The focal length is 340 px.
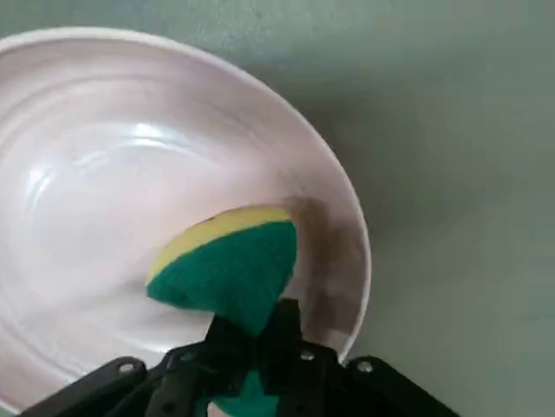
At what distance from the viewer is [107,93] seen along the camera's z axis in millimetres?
130

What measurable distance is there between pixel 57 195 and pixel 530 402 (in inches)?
11.31

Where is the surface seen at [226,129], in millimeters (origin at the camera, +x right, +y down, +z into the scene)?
(-22, -34, 136)

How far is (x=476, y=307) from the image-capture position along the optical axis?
0.586 ft

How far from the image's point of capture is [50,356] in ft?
0.572

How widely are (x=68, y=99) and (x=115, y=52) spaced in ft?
0.106

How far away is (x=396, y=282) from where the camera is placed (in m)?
0.172

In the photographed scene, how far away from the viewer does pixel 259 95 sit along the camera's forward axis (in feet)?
0.389

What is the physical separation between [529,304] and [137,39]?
22.0cm

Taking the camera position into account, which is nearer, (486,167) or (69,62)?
(69,62)

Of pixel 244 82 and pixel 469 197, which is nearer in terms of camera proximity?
pixel 244 82

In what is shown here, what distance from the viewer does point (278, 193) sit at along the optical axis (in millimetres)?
148

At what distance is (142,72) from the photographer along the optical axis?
12.3 centimetres

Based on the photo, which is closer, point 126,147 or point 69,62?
point 69,62

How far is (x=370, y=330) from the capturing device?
0.183 meters

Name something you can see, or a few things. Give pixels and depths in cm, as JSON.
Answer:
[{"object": "sponge", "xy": [230, 269], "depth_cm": 13.5}]

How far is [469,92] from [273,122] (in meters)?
0.084

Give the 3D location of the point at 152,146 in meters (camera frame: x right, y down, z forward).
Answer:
(-0.054, -0.028, 0.142)
